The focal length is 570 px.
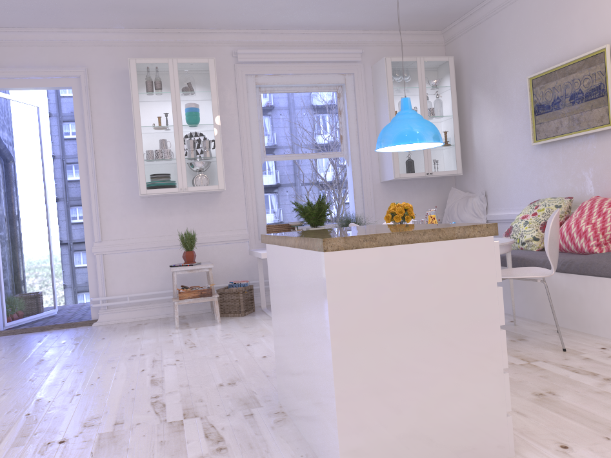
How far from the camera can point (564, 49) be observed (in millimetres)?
4787

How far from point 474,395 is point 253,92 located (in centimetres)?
477

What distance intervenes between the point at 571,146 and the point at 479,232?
10.8 ft

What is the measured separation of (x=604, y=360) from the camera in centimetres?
314

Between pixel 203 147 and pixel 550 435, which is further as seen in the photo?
pixel 203 147

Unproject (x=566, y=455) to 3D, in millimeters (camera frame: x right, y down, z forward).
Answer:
(925, 805, 2032)

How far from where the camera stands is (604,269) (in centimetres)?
356

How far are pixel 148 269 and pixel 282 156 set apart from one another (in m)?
1.89

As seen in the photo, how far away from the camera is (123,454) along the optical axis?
2.37 m

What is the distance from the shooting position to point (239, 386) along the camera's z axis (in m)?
3.21

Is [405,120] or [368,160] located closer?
[405,120]

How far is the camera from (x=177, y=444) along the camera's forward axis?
2436mm

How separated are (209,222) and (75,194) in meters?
3.80

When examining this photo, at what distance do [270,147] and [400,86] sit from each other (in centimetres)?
155

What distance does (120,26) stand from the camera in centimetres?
565

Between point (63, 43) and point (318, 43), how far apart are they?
2618 mm

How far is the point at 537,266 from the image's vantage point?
4.16 meters

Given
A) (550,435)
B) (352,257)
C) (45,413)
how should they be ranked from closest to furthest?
(352,257)
(550,435)
(45,413)

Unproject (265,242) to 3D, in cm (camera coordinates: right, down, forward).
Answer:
(-20, 7, 289)

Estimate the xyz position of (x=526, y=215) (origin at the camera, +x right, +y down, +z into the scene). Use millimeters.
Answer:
(1884, -113, 4870)

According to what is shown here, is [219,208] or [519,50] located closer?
[519,50]

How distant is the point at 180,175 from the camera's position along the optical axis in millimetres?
5544

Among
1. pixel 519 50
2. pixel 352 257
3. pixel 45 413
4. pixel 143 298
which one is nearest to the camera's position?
pixel 352 257
